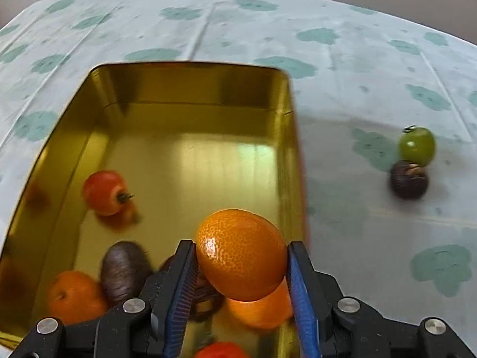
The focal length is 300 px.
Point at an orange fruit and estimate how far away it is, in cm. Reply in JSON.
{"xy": [239, 249], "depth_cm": 10.8}
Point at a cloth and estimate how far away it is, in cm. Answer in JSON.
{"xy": [450, 255], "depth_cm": 19.0}
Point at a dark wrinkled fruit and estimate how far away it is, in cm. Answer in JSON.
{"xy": [127, 268], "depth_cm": 14.8}
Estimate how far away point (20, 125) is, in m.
0.25
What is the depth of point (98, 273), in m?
0.17
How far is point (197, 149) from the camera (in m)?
0.24
